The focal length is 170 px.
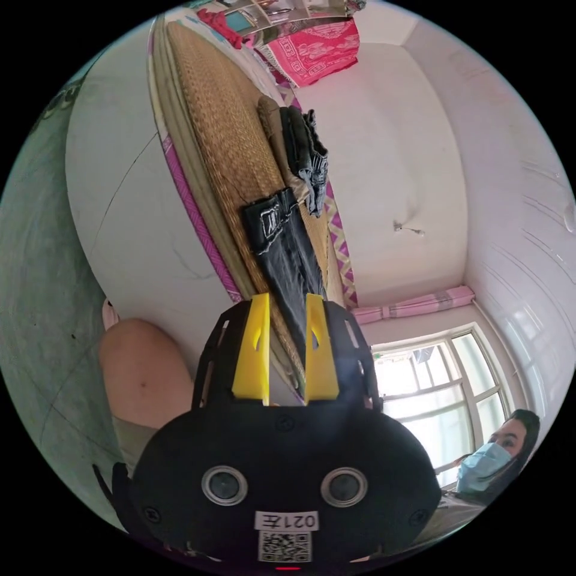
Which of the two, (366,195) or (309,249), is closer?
(309,249)

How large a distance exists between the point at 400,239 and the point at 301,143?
133.35 inches

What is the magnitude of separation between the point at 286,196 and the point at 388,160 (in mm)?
3222

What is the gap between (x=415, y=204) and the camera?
250.1 centimetres

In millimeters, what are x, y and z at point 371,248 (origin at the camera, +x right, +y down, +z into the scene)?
(1727, -963, 3294)

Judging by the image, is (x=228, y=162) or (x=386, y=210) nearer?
(x=228, y=162)

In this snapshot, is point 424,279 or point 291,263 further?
point 424,279

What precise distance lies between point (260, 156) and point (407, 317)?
13.509ft

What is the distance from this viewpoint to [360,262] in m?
3.53

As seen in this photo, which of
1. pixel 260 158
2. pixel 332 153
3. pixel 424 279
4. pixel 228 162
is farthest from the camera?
pixel 424 279

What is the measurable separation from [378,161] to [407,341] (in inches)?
142.01

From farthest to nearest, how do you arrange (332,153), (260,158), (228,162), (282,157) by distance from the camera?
1. (332,153)
2. (282,157)
3. (260,158)
4. (228,162)

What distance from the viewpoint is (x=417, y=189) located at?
91.34 inches

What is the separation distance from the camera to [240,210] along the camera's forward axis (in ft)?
0.93

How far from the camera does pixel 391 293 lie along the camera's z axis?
3726 millimetres

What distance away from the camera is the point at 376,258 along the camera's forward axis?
338.2cm

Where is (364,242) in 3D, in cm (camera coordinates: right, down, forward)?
(156.0, -108.6, 325.4)

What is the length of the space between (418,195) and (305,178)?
3.30 meters

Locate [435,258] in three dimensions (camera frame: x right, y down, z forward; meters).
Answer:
(3.295, -0.792, 2.941)

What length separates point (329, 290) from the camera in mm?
1327

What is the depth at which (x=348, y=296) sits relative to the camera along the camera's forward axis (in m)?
4.05

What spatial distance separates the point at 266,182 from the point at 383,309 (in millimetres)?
3880

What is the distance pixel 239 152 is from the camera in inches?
12.00
